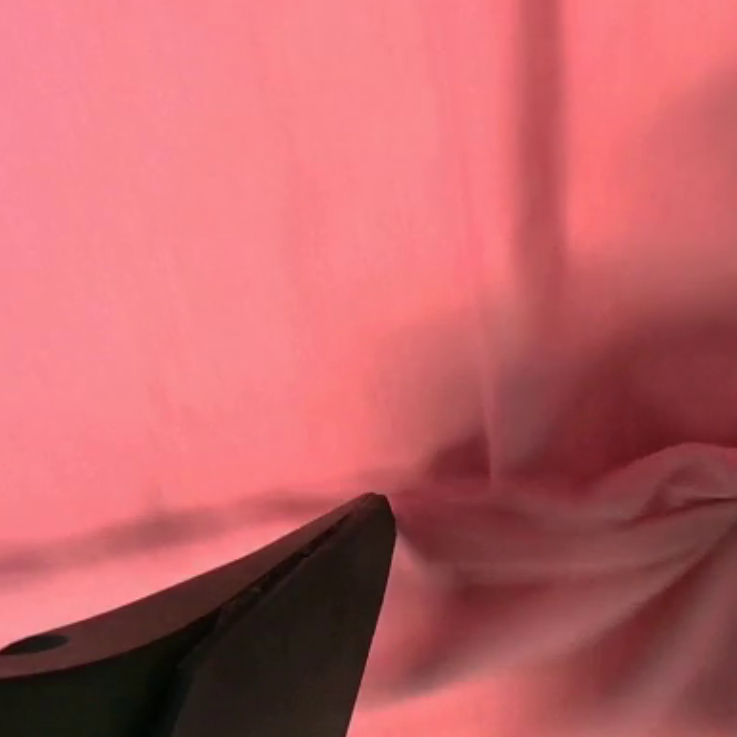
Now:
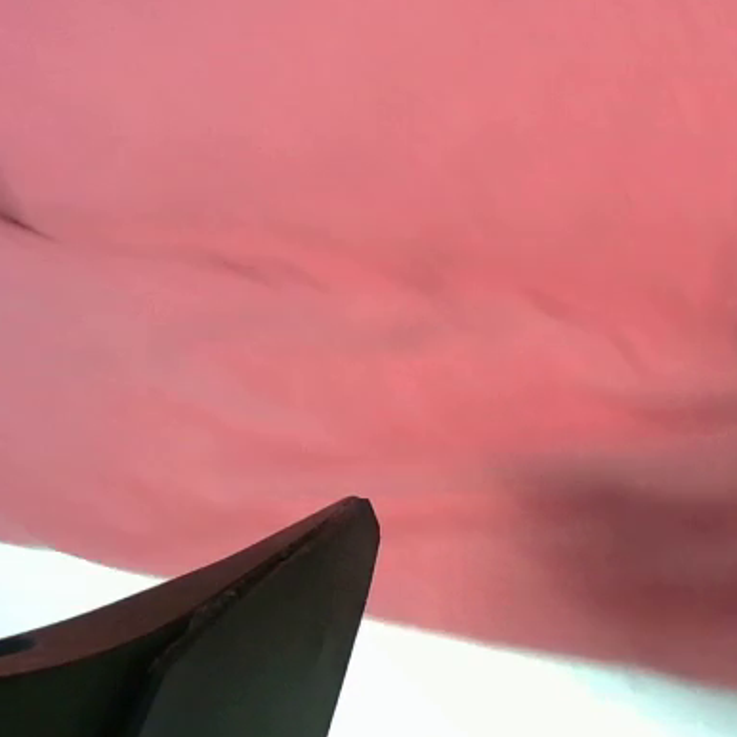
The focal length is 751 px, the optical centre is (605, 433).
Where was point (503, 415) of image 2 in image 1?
out of view
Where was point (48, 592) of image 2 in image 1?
out of view
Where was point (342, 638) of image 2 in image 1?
on the gripper
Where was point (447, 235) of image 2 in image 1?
out of view
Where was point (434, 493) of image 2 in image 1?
out of view
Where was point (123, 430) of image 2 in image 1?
out of view
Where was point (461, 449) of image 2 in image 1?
out of view
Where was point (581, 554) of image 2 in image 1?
out of view
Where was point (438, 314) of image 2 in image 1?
out of view
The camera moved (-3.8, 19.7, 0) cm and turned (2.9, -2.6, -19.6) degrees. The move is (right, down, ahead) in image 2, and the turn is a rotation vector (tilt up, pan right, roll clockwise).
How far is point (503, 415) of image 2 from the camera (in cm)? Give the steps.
In image 1: out of view, so can't triangulate
Estimated depth ≈ 23.2 cm
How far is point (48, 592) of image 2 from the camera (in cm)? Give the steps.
In image 1: out of view, so can't triangulate
Estimated depth ≈ 32.4 cm
